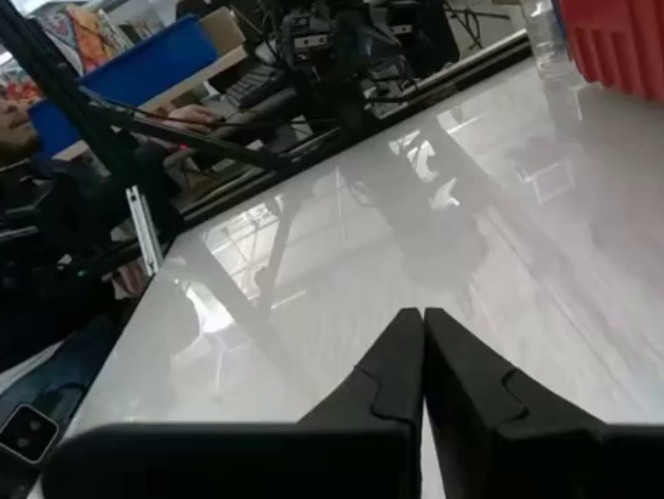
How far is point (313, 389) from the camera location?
0.342 metres

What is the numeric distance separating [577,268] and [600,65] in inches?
10.61

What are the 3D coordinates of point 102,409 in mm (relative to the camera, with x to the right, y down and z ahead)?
(-225, 158, 476)

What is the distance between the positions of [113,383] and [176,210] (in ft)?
1.249

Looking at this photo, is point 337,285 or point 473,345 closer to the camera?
point 473,345

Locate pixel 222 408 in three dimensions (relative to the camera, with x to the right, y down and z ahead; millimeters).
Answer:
(-87, 127, 380)

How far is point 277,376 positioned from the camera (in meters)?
0.373

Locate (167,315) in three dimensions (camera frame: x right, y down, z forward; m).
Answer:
(-0.193, 0.078, 0.570)

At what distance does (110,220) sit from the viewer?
36.21 inches

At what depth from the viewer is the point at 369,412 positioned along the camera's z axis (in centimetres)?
6.0

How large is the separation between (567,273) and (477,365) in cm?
25.5

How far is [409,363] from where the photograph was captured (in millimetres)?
75

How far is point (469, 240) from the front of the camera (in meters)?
0.375

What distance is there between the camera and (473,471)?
0.215ft

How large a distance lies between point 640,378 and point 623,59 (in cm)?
32.3

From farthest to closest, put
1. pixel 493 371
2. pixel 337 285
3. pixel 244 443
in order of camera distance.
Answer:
pixel 337 285, pixel 493 371, pixel 244 443

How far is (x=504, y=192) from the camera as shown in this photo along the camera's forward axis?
15.76 inches

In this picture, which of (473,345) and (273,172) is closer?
(473,345)

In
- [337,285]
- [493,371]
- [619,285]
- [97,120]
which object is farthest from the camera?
[97,120]

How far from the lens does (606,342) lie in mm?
239

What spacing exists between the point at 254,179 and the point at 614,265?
602 mm

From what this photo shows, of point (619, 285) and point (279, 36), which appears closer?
point (619, 285)

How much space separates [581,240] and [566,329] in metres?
0.080
